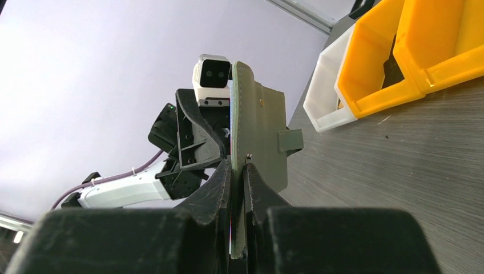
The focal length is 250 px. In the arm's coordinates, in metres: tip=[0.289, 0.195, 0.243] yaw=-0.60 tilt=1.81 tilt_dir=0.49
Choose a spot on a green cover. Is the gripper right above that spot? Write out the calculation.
Green cover: at (259, 132)
Where the gripper would land: below the image
Error right in the image ≈ 0.022 m
Error up in the image ≈ 0.012 m
Image right, in the arm's axes = (cos(yaw), sin(yaw)) = (cos(-0.60), sin(-0.60)) = (0.825, -0.565)
Image up, in the arm's axes = (-sin(yaw), cos(yaw)) = (0.565, 0.825)
Move = error right · image right + error up · image up = 0.022 · (0.825, -0.565) + 0.012 · (0.565, 0.825) = (0.025, -0.003) m
New position = tip + move = (0.289, 0.195) + (0.025, -0.003) = (0.314, 0.192) m
Distance to move = √(0.025² + (-0.003)²) = 0.025 m
Lined up (within 0.02 m)? 0.025 ≥ 0.02, so no
